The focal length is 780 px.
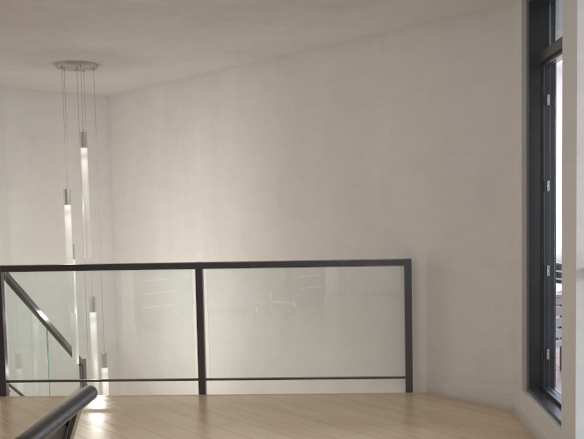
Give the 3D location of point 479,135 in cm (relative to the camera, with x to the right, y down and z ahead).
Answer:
(129, -58, 536)

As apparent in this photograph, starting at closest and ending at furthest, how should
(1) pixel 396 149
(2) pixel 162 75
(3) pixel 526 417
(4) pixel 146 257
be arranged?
(3) pixel 526 417, (1) pixel 396 149, (2) pixel 162 75, (4) pixel 146 257

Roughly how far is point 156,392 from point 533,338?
497cm

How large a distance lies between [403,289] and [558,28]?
7.27 feet

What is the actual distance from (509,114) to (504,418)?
200cm

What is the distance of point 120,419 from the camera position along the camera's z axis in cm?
523

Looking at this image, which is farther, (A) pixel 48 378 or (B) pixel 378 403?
(A) pixel 48 378

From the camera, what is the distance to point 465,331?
5488mm

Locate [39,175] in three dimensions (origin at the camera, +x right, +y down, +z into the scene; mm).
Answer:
(-2777, -479, 8646)

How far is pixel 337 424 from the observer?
16.3 feet

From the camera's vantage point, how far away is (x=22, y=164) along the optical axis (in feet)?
28.0

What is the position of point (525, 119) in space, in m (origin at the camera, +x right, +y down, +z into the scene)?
(1.47, -0.63, 4.92)

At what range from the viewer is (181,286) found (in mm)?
5865

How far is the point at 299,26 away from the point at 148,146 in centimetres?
334

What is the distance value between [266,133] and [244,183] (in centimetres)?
55

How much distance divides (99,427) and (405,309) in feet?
7.58

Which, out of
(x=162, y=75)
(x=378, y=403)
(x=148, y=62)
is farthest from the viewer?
(x=162, y=75)

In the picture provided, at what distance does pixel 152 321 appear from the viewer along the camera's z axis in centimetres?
589

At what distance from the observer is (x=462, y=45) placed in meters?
5.45

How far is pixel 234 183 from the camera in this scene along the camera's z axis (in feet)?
24.4

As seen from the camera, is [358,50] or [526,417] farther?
[358,50]

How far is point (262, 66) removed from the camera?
708 centimetres
